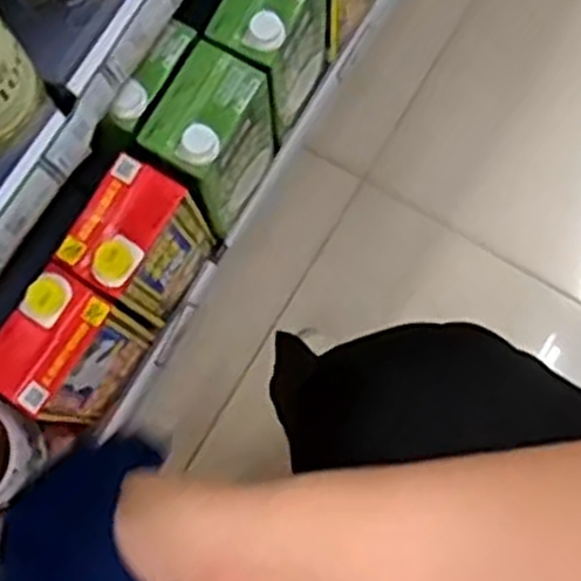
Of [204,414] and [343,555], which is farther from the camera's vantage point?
[204,414]

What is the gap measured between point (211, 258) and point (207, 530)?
444 mm

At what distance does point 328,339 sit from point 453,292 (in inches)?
5.40

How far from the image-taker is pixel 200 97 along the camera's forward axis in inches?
25.84

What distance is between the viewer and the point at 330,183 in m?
0.969

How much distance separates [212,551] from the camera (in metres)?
0.408

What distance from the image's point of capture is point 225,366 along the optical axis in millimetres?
959

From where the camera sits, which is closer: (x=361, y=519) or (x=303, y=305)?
(x=361, y=519)

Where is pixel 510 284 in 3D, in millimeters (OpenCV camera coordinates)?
(226, -7, 955)

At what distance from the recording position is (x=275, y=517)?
39.6 centimetres

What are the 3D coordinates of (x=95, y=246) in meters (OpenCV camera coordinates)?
(-0.137, -0.031, 0.642)

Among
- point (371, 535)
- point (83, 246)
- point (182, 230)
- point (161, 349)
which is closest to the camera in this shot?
point (371, 535)

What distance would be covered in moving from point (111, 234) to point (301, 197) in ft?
1.213

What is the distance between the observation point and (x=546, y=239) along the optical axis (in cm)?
103.9

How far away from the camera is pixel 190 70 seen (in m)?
0.665

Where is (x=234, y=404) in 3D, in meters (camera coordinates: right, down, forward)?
(-0.057, 0.115, 0.946)

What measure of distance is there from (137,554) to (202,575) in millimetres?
30

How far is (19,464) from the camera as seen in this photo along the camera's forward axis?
2.131ft

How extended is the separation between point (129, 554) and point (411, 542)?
0.127 meters

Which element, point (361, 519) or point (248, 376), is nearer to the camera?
point (361, 519)

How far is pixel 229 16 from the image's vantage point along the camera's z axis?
670 mm

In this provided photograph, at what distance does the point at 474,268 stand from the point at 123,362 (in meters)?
0.391

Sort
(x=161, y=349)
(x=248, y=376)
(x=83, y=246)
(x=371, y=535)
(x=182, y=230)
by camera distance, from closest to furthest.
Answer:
(x=371, y=535)
(x=83, y=246)
(x=182, y=230)
(x=161, y=349)
(x=248, y=376)
